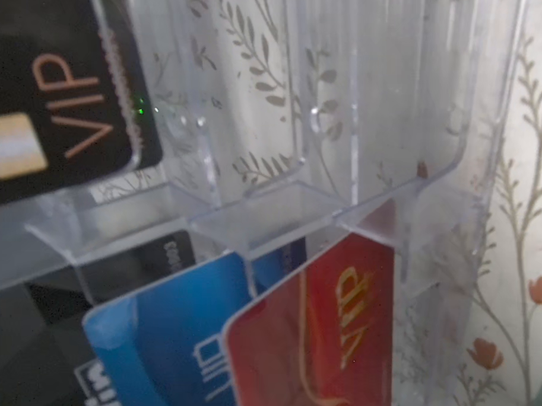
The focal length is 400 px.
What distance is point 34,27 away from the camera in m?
0.092

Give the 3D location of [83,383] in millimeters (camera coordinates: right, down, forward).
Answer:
(-44, 42, 113)

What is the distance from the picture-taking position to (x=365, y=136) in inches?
4.63

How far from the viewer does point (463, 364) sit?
0.119 meters

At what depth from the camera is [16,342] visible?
0.104 m

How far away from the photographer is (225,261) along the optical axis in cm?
10.3

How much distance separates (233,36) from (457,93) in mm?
86

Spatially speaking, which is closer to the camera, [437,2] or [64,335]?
[437,2]

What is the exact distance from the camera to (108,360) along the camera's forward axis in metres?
0.096

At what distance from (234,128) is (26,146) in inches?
3.22

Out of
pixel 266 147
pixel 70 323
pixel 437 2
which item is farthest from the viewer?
pixel 266 147

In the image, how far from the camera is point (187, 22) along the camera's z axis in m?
0.167

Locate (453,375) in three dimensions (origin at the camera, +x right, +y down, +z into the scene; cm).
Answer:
(6.2, 5.6, 12.4)

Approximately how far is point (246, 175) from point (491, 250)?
0.105 m

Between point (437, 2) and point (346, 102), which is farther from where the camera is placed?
point (346, 102)

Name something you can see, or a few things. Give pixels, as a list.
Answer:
- clear acrylic box (325,47)
- red VIP card (319,386)

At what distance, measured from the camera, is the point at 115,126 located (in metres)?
0.100
